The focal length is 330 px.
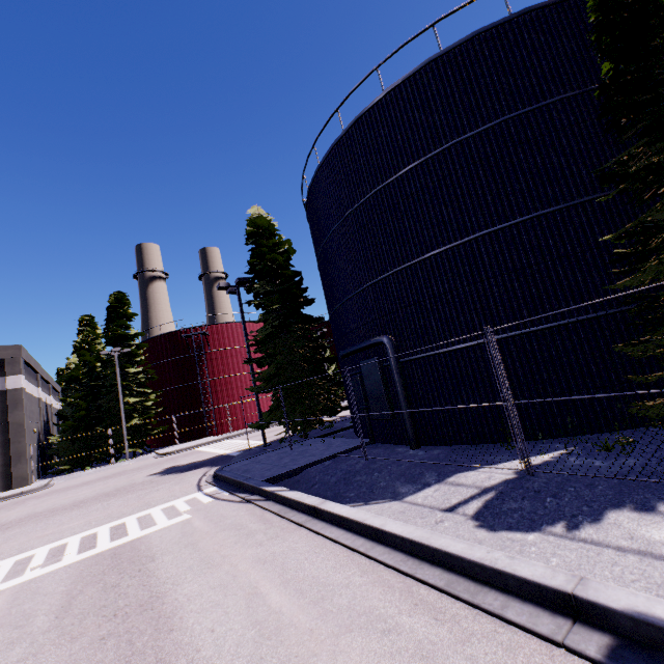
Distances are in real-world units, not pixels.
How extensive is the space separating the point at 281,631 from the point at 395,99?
46.4 feet

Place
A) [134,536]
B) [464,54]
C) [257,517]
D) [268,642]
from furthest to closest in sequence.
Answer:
1. [464,54]
2. [134,536]
3. [257,517]
4. [268,642]

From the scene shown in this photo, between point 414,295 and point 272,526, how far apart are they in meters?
7.91

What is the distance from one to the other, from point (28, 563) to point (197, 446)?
20865mm

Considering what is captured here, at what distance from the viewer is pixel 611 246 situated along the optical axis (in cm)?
877

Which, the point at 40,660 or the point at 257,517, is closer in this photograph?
the point at 40,660

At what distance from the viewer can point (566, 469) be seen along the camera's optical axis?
6.70m

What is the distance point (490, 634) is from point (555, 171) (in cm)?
1068

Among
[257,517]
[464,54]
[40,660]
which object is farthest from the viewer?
[464,54]

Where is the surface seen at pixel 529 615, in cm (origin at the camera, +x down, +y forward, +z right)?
(290, 339, 202)

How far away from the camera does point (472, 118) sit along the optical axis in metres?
10.2

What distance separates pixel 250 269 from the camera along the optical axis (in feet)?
63.5

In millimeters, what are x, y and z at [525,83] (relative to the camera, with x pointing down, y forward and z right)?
(-7286, 9734, 5673)

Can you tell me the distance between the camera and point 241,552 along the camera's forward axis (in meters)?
6.46

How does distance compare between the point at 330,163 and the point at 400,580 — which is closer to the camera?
the point at 400,580

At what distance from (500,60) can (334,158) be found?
248 inches

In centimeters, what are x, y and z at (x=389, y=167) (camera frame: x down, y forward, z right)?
(-580, 1170, 203)

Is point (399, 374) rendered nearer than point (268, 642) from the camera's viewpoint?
No

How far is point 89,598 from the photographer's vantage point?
595cm

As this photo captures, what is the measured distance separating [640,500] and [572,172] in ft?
27.3

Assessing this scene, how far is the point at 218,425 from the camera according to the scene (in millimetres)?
35781

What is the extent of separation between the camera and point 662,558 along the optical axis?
13.6 ft

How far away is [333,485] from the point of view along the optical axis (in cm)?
982
